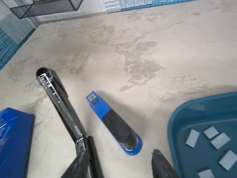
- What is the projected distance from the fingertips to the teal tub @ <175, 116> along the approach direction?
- 8.2 cm
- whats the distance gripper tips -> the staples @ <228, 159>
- 19.0 cm
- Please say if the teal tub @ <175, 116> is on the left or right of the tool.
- Right
